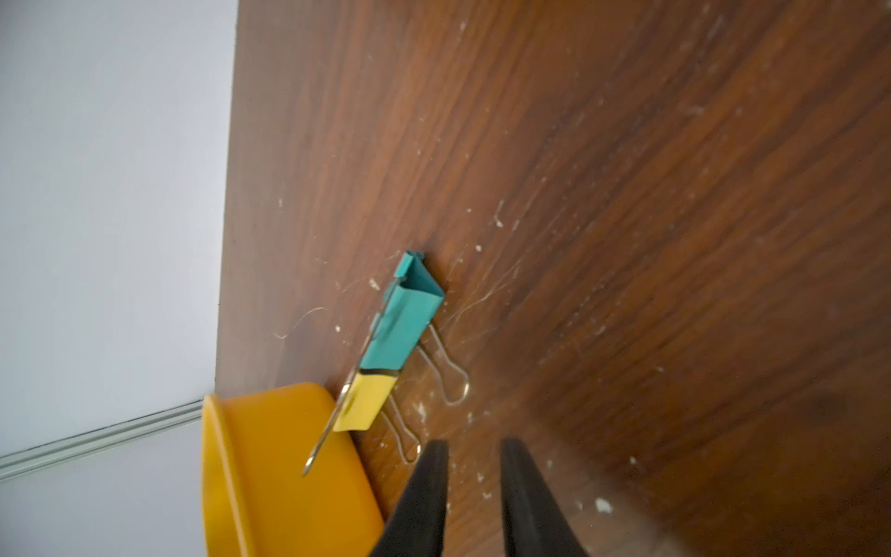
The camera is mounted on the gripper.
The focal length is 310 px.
So how far away from us is the teal clip in this picture? Roughly is fine. Looks like 13 cm.
Q: lateral offset of the teal clip from the end effector's fingertips. Roughly is fine. I'd say 2 cm to the left.
